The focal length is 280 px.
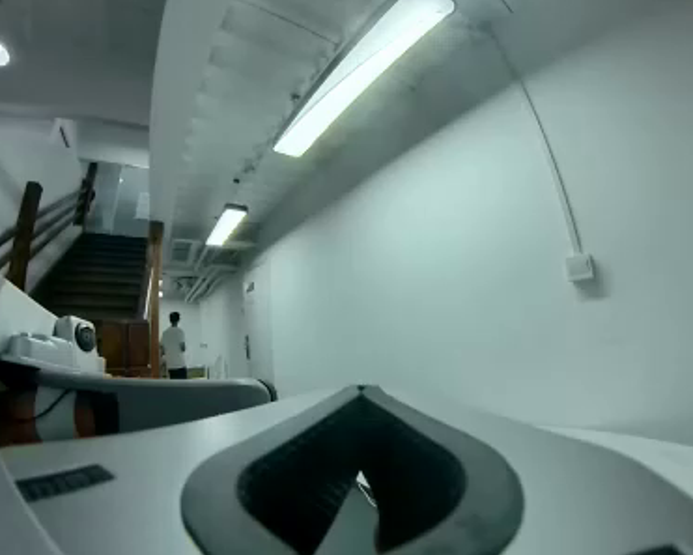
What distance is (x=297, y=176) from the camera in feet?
8.30

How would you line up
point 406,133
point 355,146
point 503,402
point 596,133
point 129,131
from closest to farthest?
point 596,133
point 503,402
point 406,133
point 355,146
point 129,131

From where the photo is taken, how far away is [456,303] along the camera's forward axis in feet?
4.13

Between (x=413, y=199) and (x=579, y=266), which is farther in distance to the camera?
(x=413, y=199)

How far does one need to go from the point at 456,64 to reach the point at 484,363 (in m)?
1.52

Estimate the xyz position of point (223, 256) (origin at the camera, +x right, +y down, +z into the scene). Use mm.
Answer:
(-1969, -308, 4353)

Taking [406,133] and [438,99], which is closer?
[438,99]

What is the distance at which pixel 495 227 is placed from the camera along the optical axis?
1.09 meters

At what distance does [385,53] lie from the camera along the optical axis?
897 millimetres

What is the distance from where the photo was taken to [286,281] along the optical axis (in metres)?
2.84

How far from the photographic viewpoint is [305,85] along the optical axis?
4.897 feet

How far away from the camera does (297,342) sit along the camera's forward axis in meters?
2.59

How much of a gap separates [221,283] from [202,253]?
54.17 inches

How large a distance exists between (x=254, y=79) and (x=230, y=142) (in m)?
0.66

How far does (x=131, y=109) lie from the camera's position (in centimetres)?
191.6

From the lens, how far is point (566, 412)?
830 millimetres

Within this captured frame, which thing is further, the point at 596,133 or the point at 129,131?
the point at 129,131

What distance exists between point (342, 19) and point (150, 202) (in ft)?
7.12

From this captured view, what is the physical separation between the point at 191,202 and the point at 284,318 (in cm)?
158.8

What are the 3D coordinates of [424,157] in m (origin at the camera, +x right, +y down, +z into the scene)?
(0.423, -0.649, 1.416)

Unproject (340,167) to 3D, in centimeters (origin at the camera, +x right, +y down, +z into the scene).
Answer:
(-5.1, -85.5, 209.8)

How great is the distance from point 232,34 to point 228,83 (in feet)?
1.11

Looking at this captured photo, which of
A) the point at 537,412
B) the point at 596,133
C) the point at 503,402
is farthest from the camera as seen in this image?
the point at 503,402
